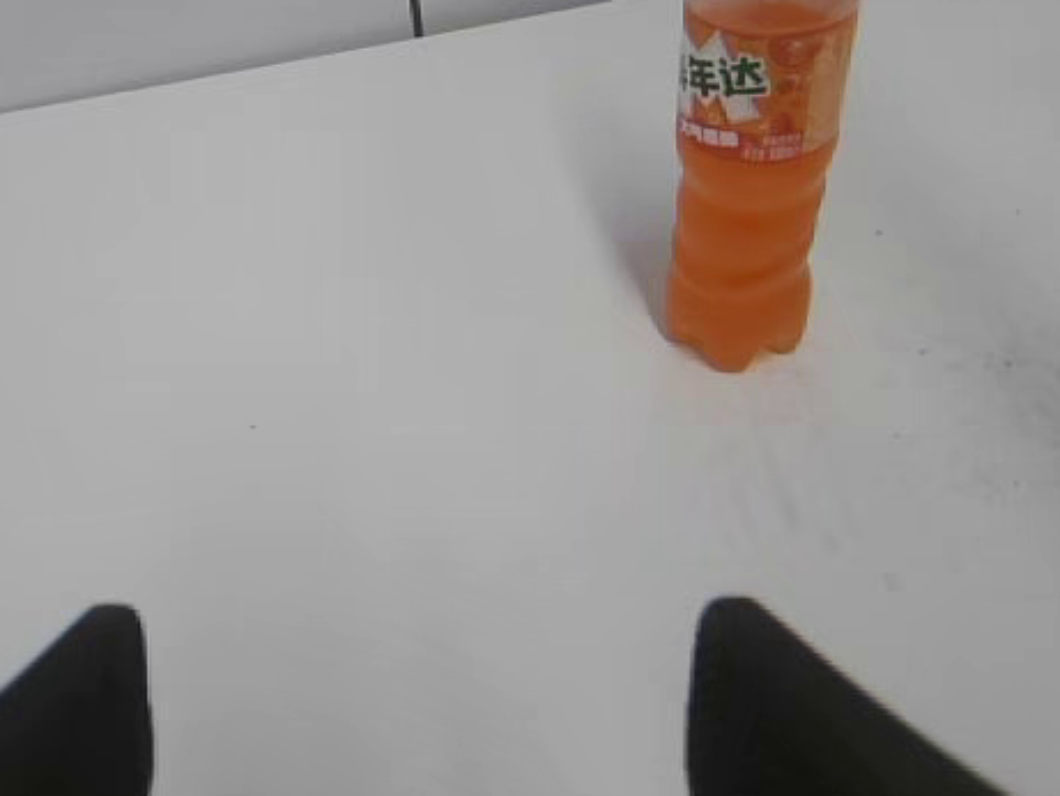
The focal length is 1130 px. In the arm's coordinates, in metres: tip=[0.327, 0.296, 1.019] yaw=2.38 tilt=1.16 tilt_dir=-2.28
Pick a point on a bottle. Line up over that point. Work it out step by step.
Bottle: at (759, 113)
Where the gripper would land: below the image
Offset right in the image ~ 0.110 m
Offset up in the image ~ 0.283 m
Image right, in the arm's axes = (cos(yaw), sin(yaw)) = (cos(2.38), sin(2.38)) = (-0.724, 0.690)
Image up, in the arm's axes = (-sin(yaw), cos(yaw)) = (-0.690, -0.724)
Move = offset right * image right + offset up * image up = 0.110 * (-0.724, 0.690) + 0.283 * (-0.690, -0.724) = (-0.275, -0.129) m
Target = tip + move = (0.327, 0.296) + (-0.275, -0.129) = (0.052, 0.167) m
Distance to move = sqrt((-0.275)**2 + (-0.129)**2) = 0.304 m
Lined up before the move (within 0.02 m)? 0.304 >= 0.02, so no
